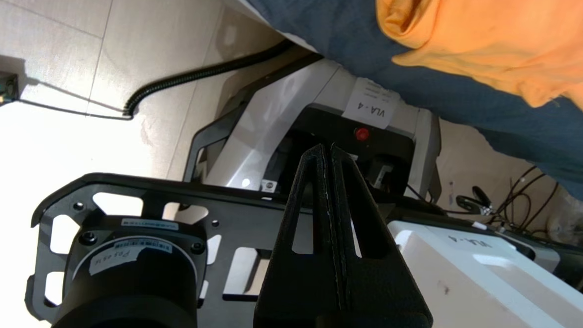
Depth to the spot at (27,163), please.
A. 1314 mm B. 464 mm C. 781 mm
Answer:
C. 781 mm
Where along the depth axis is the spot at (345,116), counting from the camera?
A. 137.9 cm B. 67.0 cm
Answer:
B. 67.0 cm
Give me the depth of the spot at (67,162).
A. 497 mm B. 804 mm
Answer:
B. 804 mm
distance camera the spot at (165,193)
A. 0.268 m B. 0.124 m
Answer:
A. 0.268 m
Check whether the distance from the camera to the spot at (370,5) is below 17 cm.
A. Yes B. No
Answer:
B. No
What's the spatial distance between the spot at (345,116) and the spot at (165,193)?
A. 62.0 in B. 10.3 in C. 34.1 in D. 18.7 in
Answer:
D. 18.7 in
